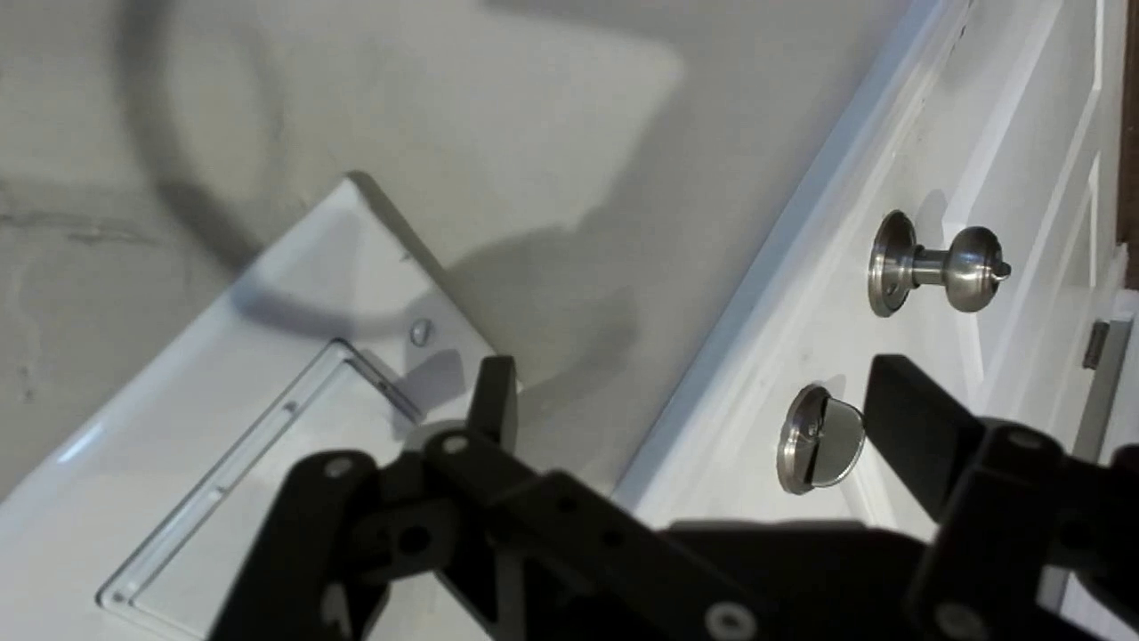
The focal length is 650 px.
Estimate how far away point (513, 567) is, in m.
0.095
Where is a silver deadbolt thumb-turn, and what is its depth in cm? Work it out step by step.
Location: (836, 442)
Edges: (799, 494), (837, 399)
Size in pixels = sqrt((837 - 799)^2 + (494 - 399)^2) = 102 px
True size: about 5.7 cm
Depth = focal length * true size / size in pixels = 650 * 5.7 / 102 = 36.3 cm
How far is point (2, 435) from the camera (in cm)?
11.3
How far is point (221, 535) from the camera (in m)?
0.135
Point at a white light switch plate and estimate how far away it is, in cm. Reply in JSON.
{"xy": [294, 393], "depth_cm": 14.2}
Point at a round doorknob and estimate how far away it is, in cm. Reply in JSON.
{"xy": [975, 266], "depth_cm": 37.9}
